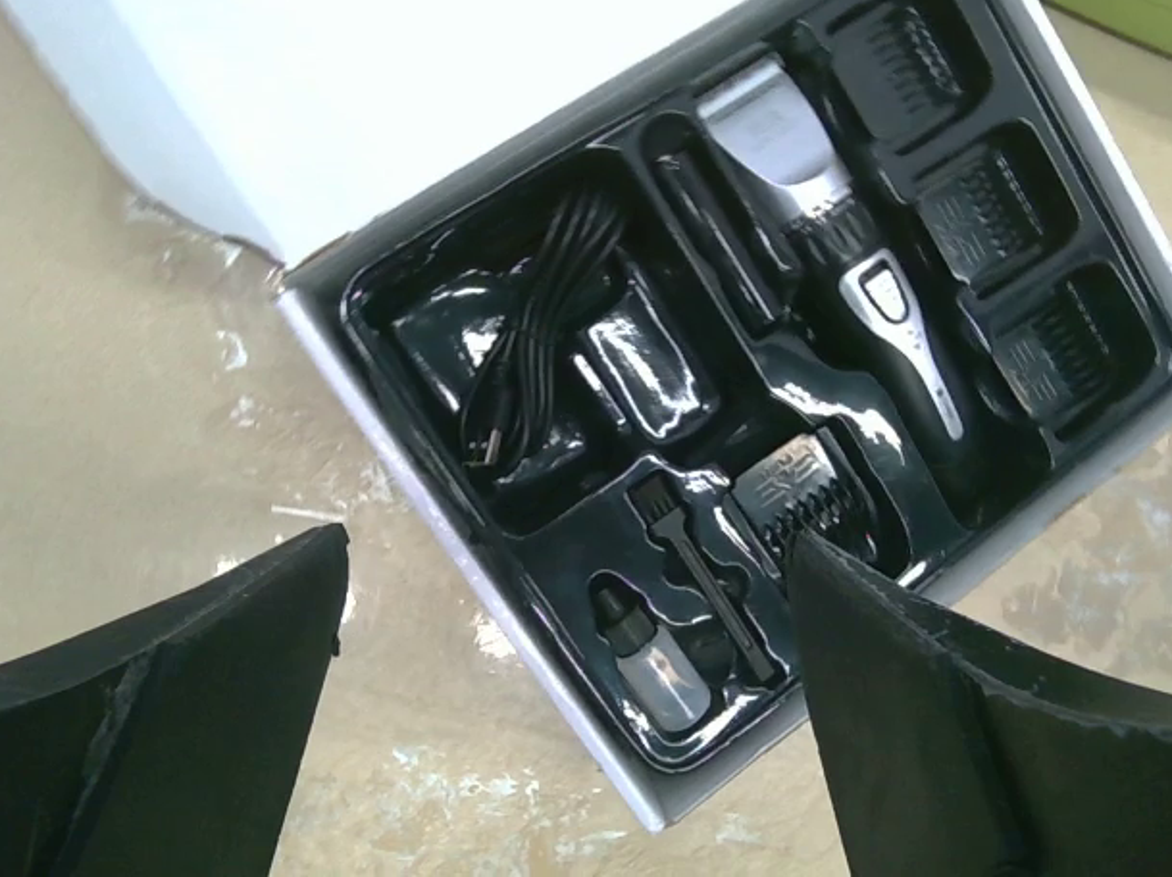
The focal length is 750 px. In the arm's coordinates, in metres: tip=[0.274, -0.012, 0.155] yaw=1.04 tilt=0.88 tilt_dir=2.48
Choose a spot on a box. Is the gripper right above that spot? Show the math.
Box: at (680, 29)
Where the gripper would land: (522, 500)
Gap right in the picture ~ 0.045 m
Gap up in the picture ~ 0.152 m
Picture right, in the arm's axes = (cos(yaw), sin(yaw)) = (cos(1.04), sin(1.04)) = (0.506, 0.862)
Picture up, in the arm's axes = (-sin(yaw), cos(yaw)) = (-0.862, 0.506)
Move = gap right * picture right + gap up * picture up = 0.045 * (0.506, 0.862) + 0.152 * (-0.862, 0.506) = (-0.108, 0.116) m
Target = tip + move = (0.274, -0.012) + (-0.108, 0.116) = (0.166, 0.104) m
Distance to move = sqrt((-0.108)**2 + 0.116**2) = 0.158 m
Lined up (within 0.02 m)? 0.158 >= 0.02, so no
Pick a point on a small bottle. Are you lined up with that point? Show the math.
Small bottle: at (662, 679)
Where the gripper would land: (522, 500)
Gap right in the picture ~ 0.045 m
Gap up in the picture ~ -0.058 m
Picture right, in the arm's axes = (cos(yaw), sin(yaw)) = (cos(1.04), sin(1.04)) = (0.506, 0.862)
Picture up, in the arm's axes = (-sin(yaw), cos(yaw)) = (-0.862, 0.506)
Move = gap right * picture right + gap up * picture up = 0.045 * (0.506, 0.862) + (-0.058) * (-0.862, 0.506) = (0.073, 0.009) m
Target = tip + move = (0.274, -0.012) + (0.073, 0.009) = (0.347, -0.003) m
Distance to move = sqrt(0.073**2 + 0.009**2) = 0.074 m
Lined up (within 0.02 m)? 0.074 >= 0.02, so no
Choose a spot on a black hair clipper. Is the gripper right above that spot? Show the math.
Black hair clipper: at (761, 118)
Where the gripper would land: (522, 500)
Gap right in the picture ~ 0.081 m
Gap up in the picture ~ 0.136 m
Picture right, in the arm's axes = (cos(yaw), sin(yaw)) = (cos(1.04), sin(1.04)) = (0.506, 0.862)
Picture up, in the arm's axes = (-sin(yaw), cos(yaw)) = (-0.862, 0.506)
Move = gap right * picture right + gap up * picture up = 0.081 * (0.506, 0.862) + 0.136 * (-0.862, 0.506) = (-0.076, 0.139) m
Target = tip + move = (0.274, -0.012) + (-0.076, 0.139) = (0.198, 0.127) m
Distance to move = sqrt((-0.076)**2 + 0.139**2) = 0.158 m
Lined up (within 0.02 m)? 0.158 >= 0.02, so no
